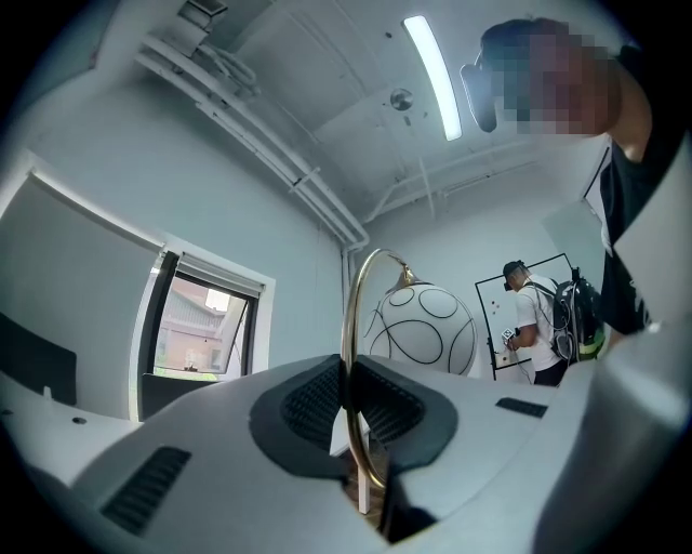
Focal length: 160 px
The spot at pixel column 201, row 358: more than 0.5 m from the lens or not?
Yep.
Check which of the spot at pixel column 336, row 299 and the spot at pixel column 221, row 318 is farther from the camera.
The spot at pixel column 336, row 299.
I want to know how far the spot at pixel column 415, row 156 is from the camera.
About 1.86 m.
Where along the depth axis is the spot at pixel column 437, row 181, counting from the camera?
About 2.06 m.
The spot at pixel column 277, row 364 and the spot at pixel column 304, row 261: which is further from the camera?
The spot at pixel column 304, row 261.
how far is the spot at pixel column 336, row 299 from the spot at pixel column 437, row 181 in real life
About 2.27 m.
